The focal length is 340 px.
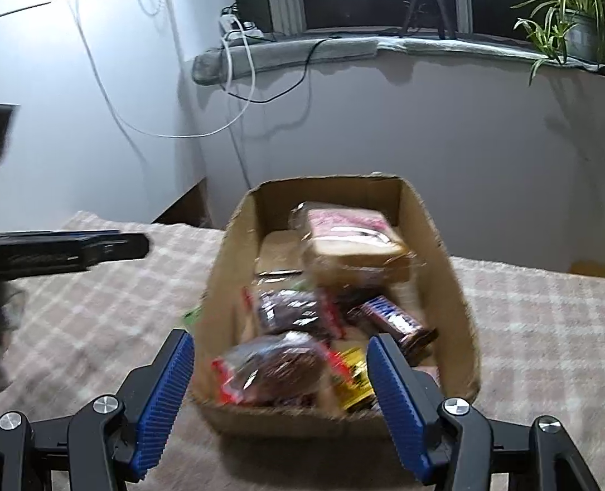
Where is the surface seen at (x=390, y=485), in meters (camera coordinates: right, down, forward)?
(0.055, 0.141, 0.162)

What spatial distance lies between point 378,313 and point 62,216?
20.76 inches

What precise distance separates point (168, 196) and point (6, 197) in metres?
0.395

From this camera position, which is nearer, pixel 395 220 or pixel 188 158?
pixel 395 220

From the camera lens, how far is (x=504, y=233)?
66.1cm

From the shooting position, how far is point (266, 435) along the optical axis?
0.178 m

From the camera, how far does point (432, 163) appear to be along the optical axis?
25.23 inches

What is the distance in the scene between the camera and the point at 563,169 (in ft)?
1.749

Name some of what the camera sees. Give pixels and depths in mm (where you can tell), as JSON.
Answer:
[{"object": "cardboard box", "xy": [460, 299], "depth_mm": 204}, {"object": "potted plant", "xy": [571, 20]}, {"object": "bread pack", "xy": [351, 238], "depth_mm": 277}]

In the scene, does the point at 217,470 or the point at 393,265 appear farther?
the point at 393,265

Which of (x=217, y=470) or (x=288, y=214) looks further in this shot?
(x=288, y=214)

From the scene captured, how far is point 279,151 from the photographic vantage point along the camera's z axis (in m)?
0.749

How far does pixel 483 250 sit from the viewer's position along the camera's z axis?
2.309 feet

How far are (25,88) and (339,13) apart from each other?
3.961ft

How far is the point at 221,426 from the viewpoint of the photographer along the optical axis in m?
0.175

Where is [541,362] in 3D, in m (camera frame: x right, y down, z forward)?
(0.191, 0.090, 0.211)

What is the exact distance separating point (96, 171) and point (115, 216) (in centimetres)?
10.1

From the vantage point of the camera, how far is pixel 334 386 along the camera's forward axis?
217mm
